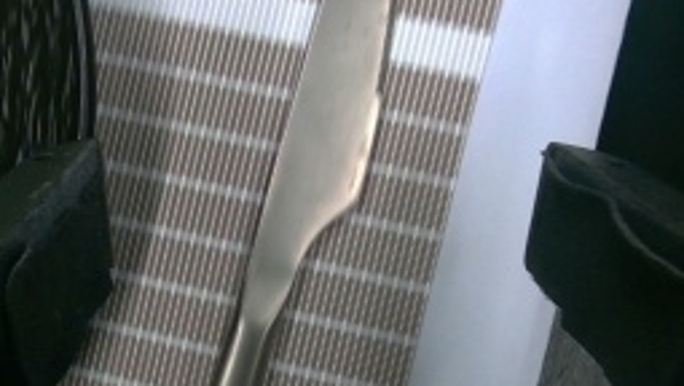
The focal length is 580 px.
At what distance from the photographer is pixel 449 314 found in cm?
14.0

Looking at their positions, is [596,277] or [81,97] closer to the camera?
[596,277]

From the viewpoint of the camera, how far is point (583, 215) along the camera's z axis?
9.2 centimetres

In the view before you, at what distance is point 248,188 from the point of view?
5.37 inches

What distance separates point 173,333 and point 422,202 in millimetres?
67

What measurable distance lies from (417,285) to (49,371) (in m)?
0.086

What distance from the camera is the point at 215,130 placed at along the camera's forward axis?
0.136 metres

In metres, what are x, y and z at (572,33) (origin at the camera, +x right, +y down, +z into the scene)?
(0.053, -0.037, 0.141)

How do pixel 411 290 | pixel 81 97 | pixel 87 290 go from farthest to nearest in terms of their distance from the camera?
pixel 411 290
pixel 81 97
pixel 87 290

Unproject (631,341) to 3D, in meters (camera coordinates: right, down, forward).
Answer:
(0.039, 0.020, 0.084)

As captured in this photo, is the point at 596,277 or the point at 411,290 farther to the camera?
the point at 411,290

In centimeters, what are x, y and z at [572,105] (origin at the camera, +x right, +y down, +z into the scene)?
(5.3, -2.0, 14.1)

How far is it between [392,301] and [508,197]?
0.119 ft

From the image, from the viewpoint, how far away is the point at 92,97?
0.386ft

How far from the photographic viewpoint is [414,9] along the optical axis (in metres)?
0.138

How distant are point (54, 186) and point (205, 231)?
0.056 meters

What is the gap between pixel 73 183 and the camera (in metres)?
0.087

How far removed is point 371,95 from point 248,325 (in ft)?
0.201

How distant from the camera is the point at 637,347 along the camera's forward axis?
0.271ft

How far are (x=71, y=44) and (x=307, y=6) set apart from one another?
5.4 centimetres

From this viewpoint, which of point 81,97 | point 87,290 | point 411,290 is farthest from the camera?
point 411,290

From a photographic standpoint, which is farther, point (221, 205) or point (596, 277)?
point (221, 205)

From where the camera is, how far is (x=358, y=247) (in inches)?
5.45
